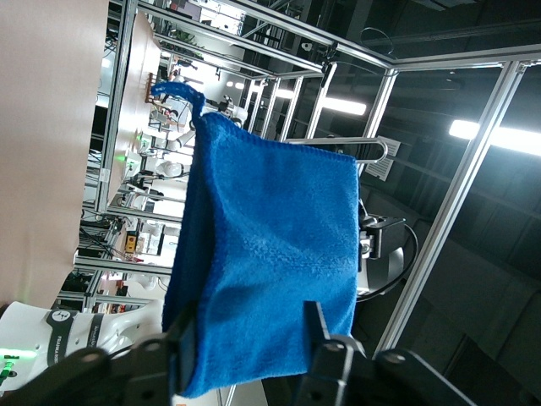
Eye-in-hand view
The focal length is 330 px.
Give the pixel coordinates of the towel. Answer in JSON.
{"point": [270, 254]}
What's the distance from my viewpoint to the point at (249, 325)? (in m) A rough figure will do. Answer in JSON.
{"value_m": 0.15}
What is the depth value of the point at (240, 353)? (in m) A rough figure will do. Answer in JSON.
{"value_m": 0.15}
